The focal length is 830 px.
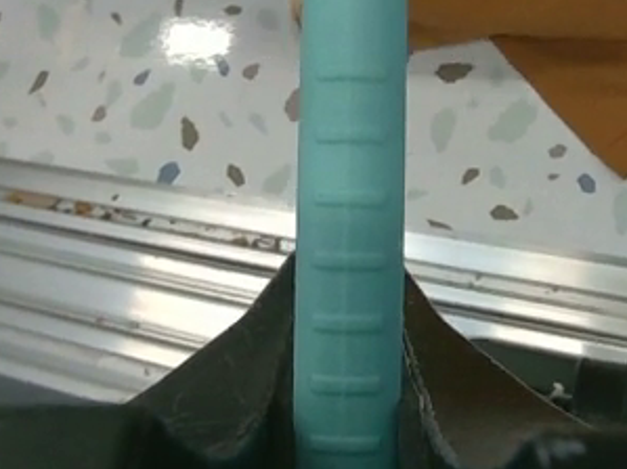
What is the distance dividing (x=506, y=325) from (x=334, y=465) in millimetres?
330

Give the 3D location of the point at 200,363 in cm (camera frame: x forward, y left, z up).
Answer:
(9.4, 1.3, -1.4)

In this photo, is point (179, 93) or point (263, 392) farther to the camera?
point (179, 93)

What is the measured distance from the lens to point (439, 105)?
1.360 feet

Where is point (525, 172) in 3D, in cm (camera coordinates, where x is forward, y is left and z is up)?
(39.7, -10.3, 3.0)

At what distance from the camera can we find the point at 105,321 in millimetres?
483

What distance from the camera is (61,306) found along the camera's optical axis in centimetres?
49.4

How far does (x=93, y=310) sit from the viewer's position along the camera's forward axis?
48.6 cm

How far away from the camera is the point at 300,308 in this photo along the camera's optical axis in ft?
0.273

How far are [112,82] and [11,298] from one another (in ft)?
0.471

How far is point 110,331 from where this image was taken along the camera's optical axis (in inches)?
18.94

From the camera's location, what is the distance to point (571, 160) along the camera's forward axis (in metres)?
0.389

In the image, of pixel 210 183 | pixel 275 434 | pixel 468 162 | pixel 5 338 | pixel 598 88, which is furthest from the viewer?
pixel 5 338

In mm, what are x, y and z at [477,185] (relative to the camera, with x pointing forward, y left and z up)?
(406, -81, 25)

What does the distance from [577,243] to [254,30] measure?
0.687 feet

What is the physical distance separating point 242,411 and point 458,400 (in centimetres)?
2.1

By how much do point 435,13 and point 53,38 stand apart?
0.256 m

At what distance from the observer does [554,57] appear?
379 millimetres

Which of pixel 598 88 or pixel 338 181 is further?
pixel 598 88

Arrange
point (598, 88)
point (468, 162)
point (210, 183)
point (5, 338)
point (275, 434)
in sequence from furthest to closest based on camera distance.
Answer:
point (5, 338) > point (210, 183) > point (468, 162) > point (598, 88) > point (275, 434)

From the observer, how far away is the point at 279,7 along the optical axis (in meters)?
0.451

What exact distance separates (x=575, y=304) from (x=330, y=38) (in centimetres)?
33.5
